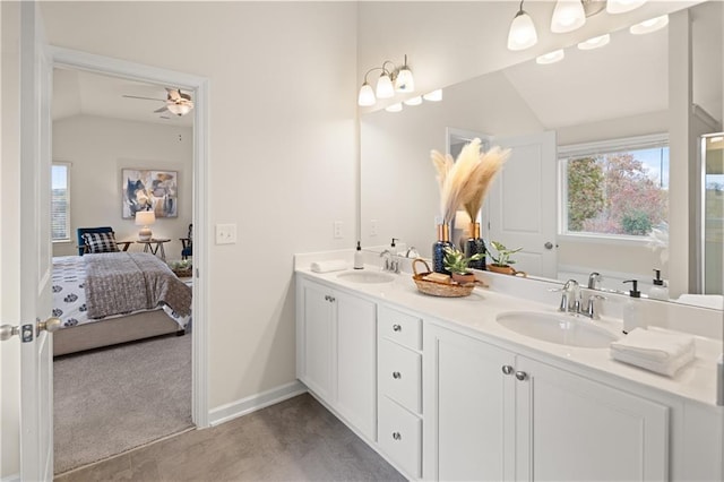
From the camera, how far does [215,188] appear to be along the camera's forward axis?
2.21m

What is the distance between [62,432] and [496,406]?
94.4 inches

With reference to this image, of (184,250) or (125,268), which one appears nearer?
(125,268)

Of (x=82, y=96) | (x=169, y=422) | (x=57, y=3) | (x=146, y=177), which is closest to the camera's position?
(x=57, y=3)

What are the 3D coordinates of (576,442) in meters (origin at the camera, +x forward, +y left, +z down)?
(1.09, -0.62, 0.58)

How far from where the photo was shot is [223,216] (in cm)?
226

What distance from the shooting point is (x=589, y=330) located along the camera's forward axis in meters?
1.41

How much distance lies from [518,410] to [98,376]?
307 centimetres

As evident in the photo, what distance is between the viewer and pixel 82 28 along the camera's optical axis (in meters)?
1.81

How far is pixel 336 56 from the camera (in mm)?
2725

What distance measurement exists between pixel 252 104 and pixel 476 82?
133cm

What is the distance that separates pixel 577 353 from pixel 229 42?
236 centimetres

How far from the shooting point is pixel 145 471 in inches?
74.0

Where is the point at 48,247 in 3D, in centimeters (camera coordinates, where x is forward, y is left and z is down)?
(160, 132, 3)

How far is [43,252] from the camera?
1464 millimetres

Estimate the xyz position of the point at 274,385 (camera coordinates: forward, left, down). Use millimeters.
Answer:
(2533, 584, 961)

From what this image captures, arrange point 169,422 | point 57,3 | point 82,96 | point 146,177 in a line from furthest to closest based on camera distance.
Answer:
point 146,177
point 82,96
point 169,422
point 57,3

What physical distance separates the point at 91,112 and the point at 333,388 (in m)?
6.46

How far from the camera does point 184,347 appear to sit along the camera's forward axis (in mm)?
3521

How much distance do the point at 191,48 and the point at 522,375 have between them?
230 centimetres

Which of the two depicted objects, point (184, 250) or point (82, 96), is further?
point (184, 250)

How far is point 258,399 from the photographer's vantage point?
2.46 metres

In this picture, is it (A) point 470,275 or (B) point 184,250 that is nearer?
(A) point 470,275
